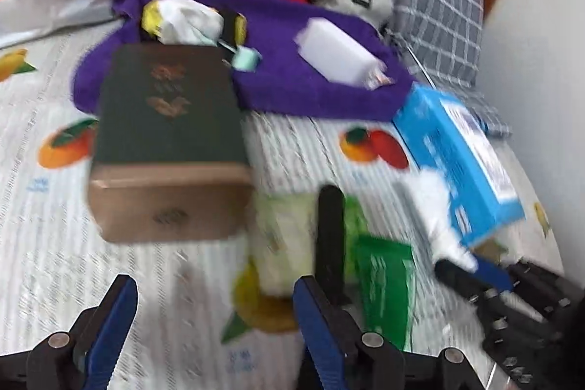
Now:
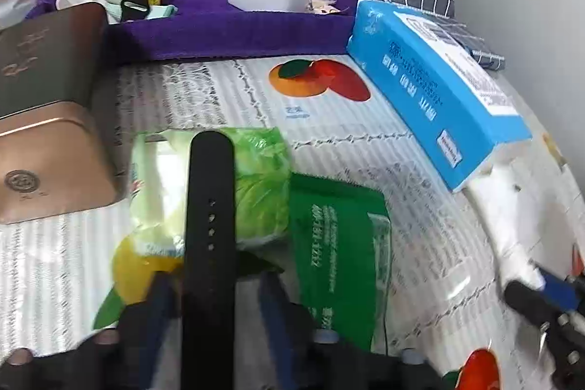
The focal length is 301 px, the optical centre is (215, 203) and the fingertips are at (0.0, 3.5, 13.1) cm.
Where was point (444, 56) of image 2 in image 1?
[472, 148]
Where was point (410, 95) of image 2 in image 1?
[441, 173]
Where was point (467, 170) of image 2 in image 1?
[472, 239]
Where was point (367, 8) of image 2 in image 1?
[421, 96]
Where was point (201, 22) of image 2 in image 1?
[297, 85]
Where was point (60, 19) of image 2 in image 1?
[192, 59]
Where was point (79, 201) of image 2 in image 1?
[203, 233]
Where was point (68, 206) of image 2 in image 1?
[192, 238]
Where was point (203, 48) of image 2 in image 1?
[292, 107]
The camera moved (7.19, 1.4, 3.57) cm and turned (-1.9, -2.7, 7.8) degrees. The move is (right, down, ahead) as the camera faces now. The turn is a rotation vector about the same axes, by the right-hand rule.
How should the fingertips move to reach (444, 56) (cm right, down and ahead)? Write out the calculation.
Match in image 1: (472, 148)
Lens distortion: too large to triangulate
Depth ≈ 14.4 cm
Right of the camera ≈ 15.9 cm
Down from the camera ≈ -10.2 cm
From the fingertips = (right, down, depth) − fingertips = (15.9, -10.2, 14.4) − (0.0, 3.5, 13.1) = (15.9, -13.7, 1.3) cm
Between the fingers? no
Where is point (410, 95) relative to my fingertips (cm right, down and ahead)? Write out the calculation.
Match in image 1: (441, 173)
Lens distortion: too large to triangulate
Depth ≈ 17.0 cm
Right of the camera ≈ 13.9 cm
Down from the camera ≈ -7.7 cm
From the fingertips = (right, down, depth) − fingertips = (13.9, -7.7, 17.0) − (0.0, 3.5, 13.1) = (13.9, -11.2, 3.9) cm
Between the fingers? no
